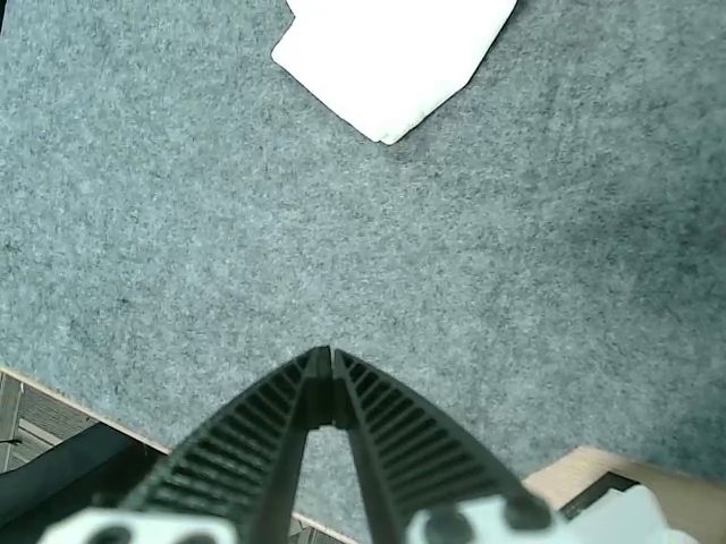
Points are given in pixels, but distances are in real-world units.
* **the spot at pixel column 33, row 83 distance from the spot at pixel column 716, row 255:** 415 mm
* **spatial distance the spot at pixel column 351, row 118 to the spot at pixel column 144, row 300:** 170 mm
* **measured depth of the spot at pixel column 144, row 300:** 317 mm
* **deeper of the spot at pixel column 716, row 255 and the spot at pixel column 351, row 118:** the spot at pixel column 351, row 118
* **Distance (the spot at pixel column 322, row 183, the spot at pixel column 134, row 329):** 153 mm
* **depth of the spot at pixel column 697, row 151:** 215 mm
